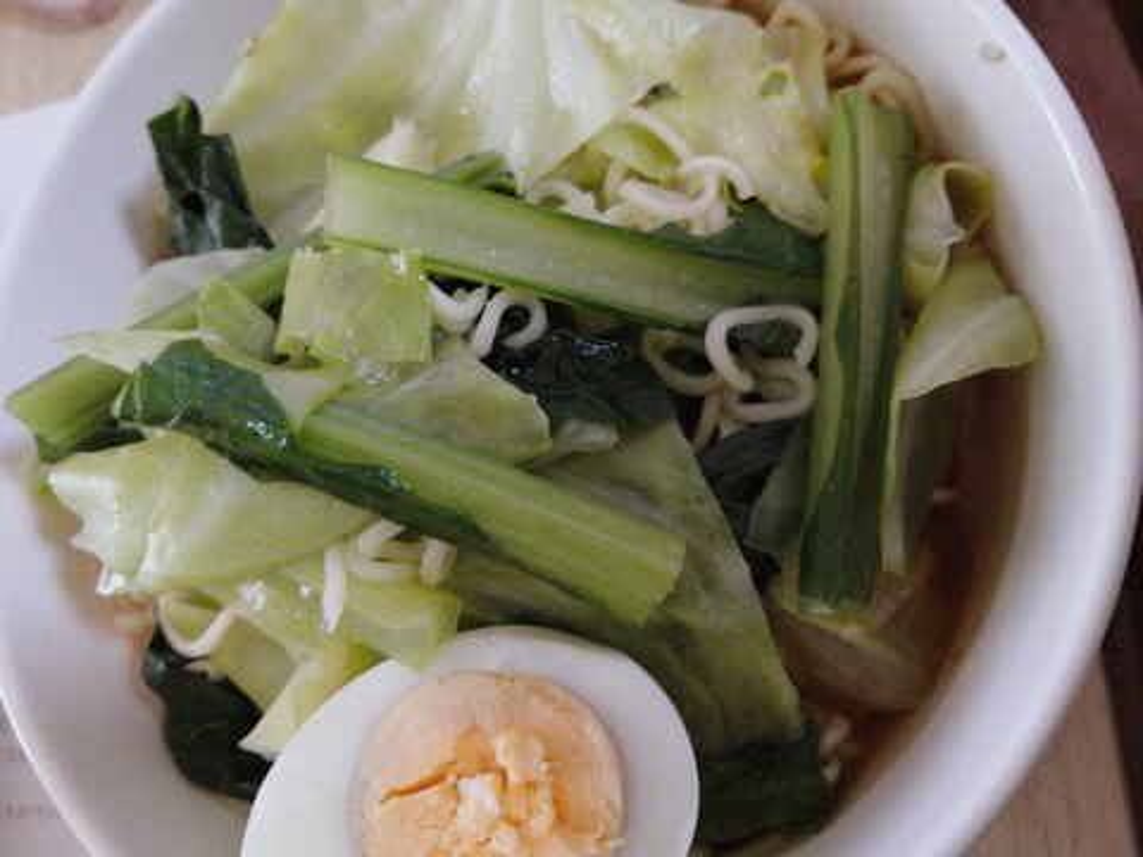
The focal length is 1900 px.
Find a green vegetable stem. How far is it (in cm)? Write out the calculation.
Position in the image: (856, 346)
Opposite edges: (837, 603), (870, 103)
Size in pixels = sqrt((870 - 837)^2 + (603 - 103)^2) = 501 px
Physical size ≈ 5.7 cm
Depth = focal length * physical size / size in pixels = 1900 * 5.7 / 501 = 21.6 cm
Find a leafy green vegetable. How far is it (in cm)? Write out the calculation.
Position in the image: (410, 479)
Opposite edges: (134, 374), (672, 579)
Size in pixels = sqrt((672 - 134)^2 + (579 - 374)^2) = 576 px
Physical size ≈ 6.2 cm
Depth = focal length * physical size / size in pixels = 1900 * 6.2 / 576 = 20.5 cm
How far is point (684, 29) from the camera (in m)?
0.227
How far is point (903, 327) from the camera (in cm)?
22.3
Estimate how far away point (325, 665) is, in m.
0.218
